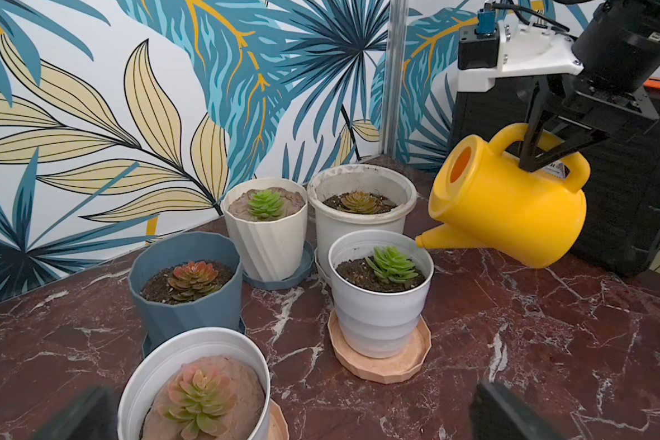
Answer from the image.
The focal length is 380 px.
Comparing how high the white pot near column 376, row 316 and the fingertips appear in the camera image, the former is higher.
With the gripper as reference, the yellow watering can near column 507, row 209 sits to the right.
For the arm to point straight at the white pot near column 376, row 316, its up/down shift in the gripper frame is 23.7cm down.
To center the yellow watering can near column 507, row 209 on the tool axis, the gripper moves 21.1cm right and 9.9cm down.
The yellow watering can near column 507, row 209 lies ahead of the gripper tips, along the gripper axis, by 25.8cm.
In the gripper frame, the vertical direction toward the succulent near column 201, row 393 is down.
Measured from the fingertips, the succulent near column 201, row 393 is 27.9cm away.
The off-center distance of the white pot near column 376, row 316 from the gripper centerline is 9.8cm right.
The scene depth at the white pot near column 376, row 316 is 43.7cm.
